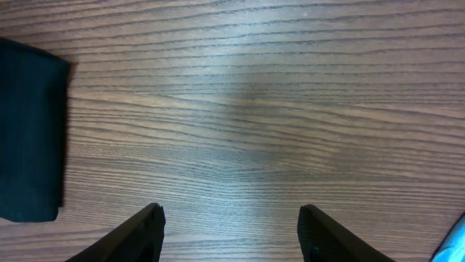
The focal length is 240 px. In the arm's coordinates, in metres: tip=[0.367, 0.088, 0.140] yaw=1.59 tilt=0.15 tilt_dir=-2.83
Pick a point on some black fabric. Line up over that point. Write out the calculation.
Black fabric: at (34, 72)
Spot straight below the gripper: (237, 123)
Offset right in the image ≈ -0.196 m
Offset up in the image ≈ 0.049 m
Image right, in the arm's axes = (cos(yaw), sin(yaw)) = (cos(1.59), sin(1.59)) = (-0.019, 1.000)
Image up, in the arm's axes = (-sin(yaw), cos(yaw)) = (-1.000, -0.019)
Move = offset right * image right + offset up * image up = -0.196 * (-0.019, 1.000) + 0.049 * (-1.000, -0.019) = (-0.045, -0.197) m
Target = tip + move = (0.367, 0.088) + (-0.045, -0.197) = (0.322, -0.109) m
Distance to move = sqrt((-0.045)^2 + (-0.197)^2) = 0.202 m
Lined up before the move (within 0.02 m)? 0.202 >= 0.02, so no
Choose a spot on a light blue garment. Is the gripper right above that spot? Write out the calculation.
Light blue garment: at (453, 244)
Spot straight below the gripper: (237, 123)
Offset right in the image ≈ 0.231 m
Offset up in the image ≈ -0.125 m
Image right, in the arm's axes = (cos(yaw), sin(yaw)) = (cos(1.59), sin(1.59)) = (-0.019, 1.000)
Image up, in the arm's axes = (-sin(yaw), cos(yaw)) = (-1.000, -0.019)
Move = offset right * image right + offset up * image up = 0.231 * (-0.019, 1.000) + (-0.125) * (-1.000, -0.019) = (0.121, 0.233) m
Target = tip + move = (0.367, 0.088) + (0.121, 0.233) = (0.488, 0.321) m
Distance to move = sqrt(0.121^2 + 0.233^2) = 0.263 m
Lined up (within 0.02 m)? 0.263 >= 0.02, so no
